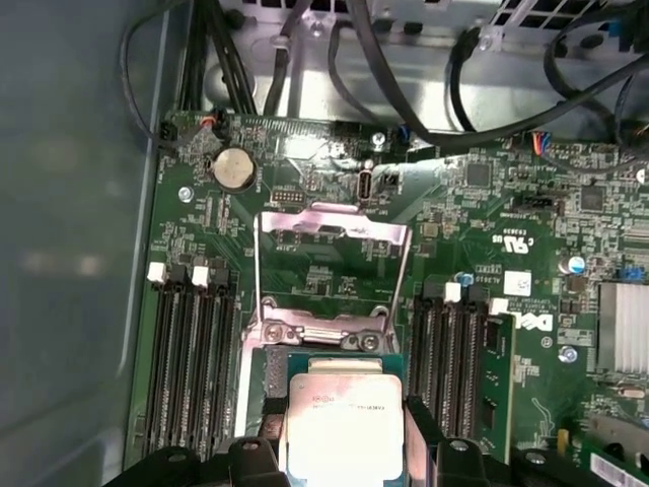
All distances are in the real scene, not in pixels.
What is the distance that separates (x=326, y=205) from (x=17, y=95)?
0.10 metres

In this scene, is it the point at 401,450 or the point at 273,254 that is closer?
the point at 401,450

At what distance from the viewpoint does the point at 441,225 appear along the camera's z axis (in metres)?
0.20

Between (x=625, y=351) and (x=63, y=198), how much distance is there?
9.58 inches

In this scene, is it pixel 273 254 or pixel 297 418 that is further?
pixel 273 254

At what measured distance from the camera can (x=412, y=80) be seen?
0.723 ft

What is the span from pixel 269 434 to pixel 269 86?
18.0 cm

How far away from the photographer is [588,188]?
7.90 inches

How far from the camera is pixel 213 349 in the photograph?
0.20 meters

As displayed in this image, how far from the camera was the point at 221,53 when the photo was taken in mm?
217

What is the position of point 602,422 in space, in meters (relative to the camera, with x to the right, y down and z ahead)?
(0.116, 0.073, 0.165)

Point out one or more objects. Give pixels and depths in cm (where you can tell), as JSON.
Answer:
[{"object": "load plate", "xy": [330, 224]}, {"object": "cpu", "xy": [344, 426], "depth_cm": 14.8}]

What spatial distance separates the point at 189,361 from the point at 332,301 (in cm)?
7.6

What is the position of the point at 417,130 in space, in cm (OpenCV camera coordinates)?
(4.3, -5.3, 18.0)

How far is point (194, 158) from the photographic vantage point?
205mm

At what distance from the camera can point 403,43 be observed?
0.22 metres

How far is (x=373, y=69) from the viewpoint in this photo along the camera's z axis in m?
0.15
